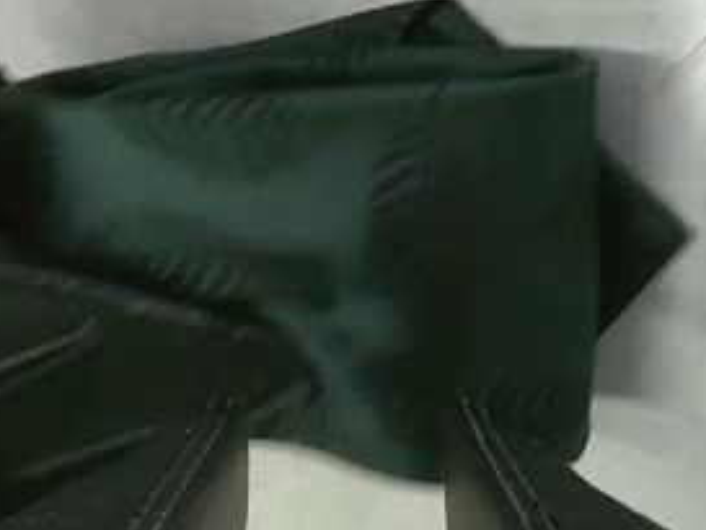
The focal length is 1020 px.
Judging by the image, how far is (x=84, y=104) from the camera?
164mm

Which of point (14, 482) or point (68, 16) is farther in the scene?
point (68, 16)

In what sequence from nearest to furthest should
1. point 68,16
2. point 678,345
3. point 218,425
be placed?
point 218,425 → point 678,345 → point 68,16

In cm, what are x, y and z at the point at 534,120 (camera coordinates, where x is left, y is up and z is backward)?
(-2.6, 2.0, -14.5)

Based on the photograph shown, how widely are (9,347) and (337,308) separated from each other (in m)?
0.05

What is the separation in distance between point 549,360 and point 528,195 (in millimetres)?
26

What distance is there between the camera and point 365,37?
16.9 centimetres

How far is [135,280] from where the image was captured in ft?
0.54

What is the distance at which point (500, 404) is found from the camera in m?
0.15

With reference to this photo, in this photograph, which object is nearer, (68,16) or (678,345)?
(678,345)

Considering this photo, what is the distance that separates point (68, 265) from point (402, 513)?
107 millimetres

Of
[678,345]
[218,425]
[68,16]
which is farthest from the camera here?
[68,16]

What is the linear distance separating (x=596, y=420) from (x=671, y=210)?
44mm

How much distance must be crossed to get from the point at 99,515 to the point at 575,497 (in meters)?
0.05

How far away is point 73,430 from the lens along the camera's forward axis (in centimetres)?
16.8

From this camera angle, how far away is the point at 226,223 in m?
0.15

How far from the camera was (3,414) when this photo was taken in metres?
0.17

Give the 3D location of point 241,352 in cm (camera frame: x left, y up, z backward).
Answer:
(1.7, -1.4, -15.8)

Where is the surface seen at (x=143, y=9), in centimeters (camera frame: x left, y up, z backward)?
(4.8, 5.8, -23.2)

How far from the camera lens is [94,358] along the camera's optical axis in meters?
0.16

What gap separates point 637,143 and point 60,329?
0.10m

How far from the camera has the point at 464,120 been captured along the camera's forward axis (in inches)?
5.59

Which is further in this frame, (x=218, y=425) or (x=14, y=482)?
(x=14, y=482)
